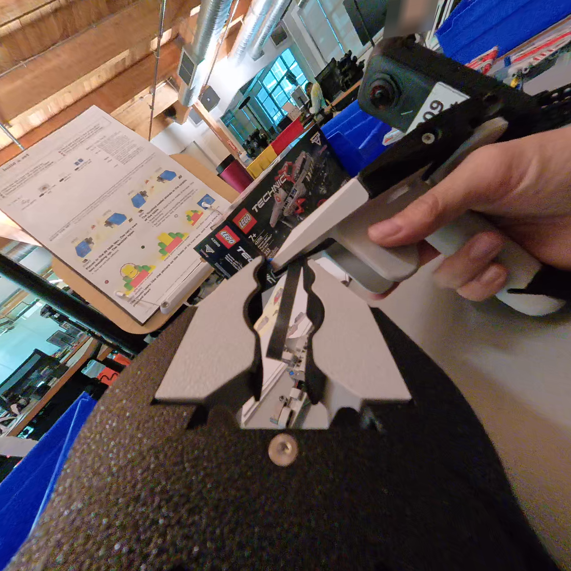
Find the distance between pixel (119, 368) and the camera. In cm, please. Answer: 195 cm
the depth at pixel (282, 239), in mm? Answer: 412 mm
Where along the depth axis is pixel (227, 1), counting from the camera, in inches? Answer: 138 in
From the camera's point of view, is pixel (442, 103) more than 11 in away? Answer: no
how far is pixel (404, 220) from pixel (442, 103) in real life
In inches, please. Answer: 4 in
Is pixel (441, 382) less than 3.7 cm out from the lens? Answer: no
